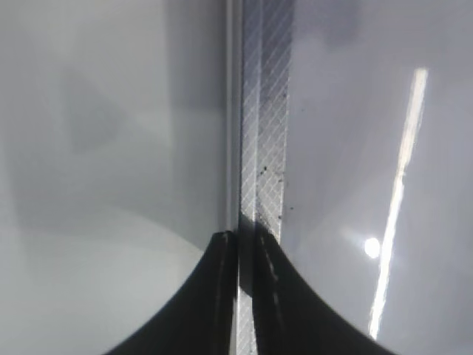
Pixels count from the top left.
Work out how much the end effector should move sideways and vertically to point at the patterned metal frame rail. I need it in centimeters.
Right: 0.6 cm; up: 7.0 cm
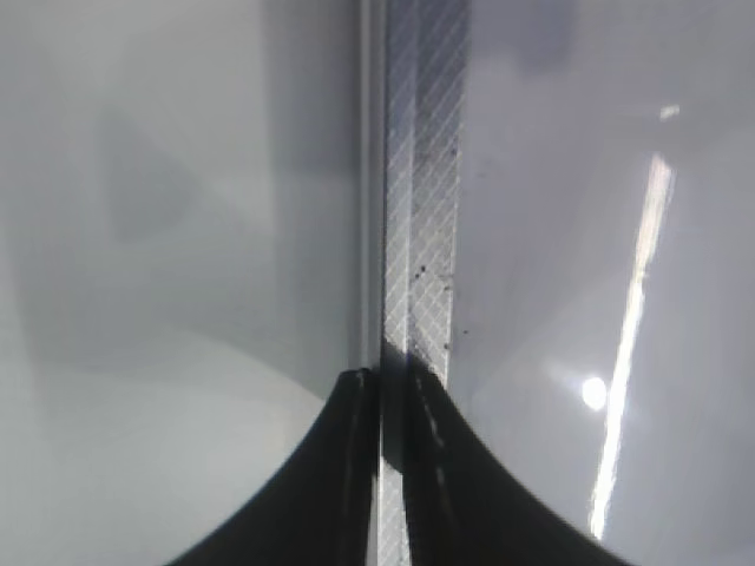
Work out how much the end effector should move sideways and vertically to point at the patterned metal frame rail. I need it in centimeters.
Right: 0.5 cm; up: 7.4 cm
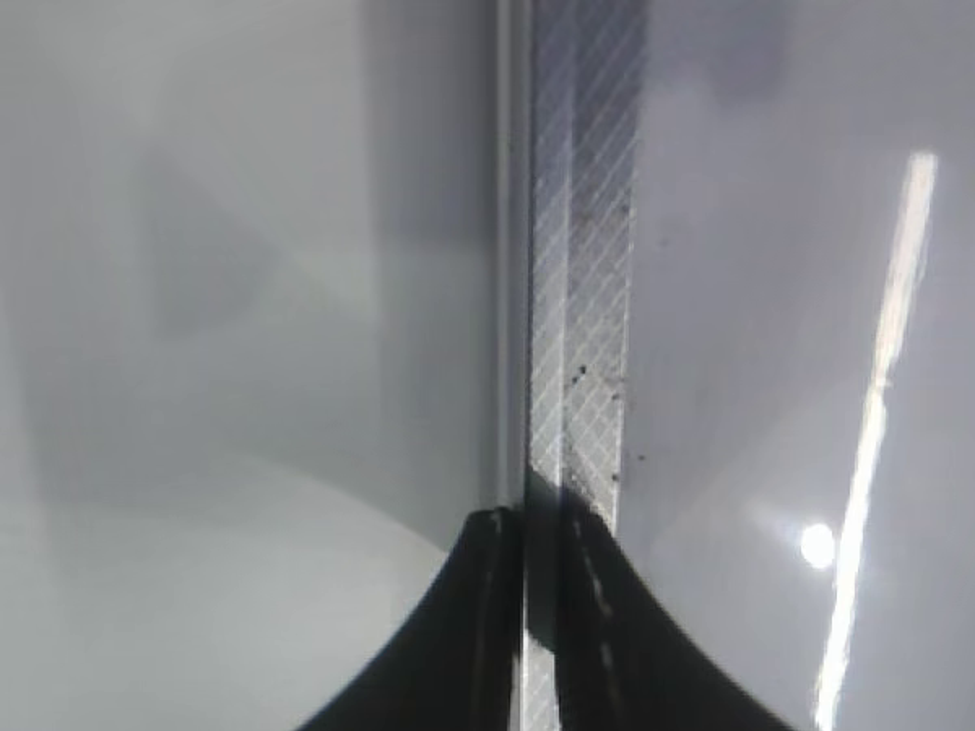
Work out how much the end effector should move sideways and vertically to point at the patterned metal frame rail. I need it in centimeters.
Right: 0.6 cm; up: 7.4 cm
